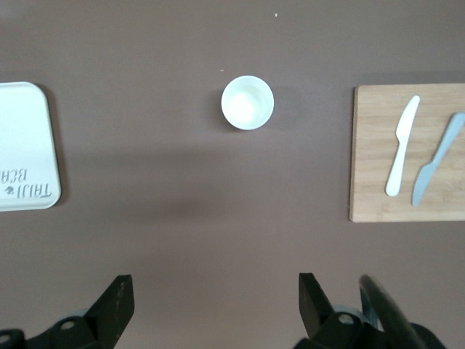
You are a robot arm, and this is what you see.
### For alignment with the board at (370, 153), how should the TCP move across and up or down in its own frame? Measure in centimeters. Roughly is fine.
right 25cm and up 6cm

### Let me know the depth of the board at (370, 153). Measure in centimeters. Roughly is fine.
48cm

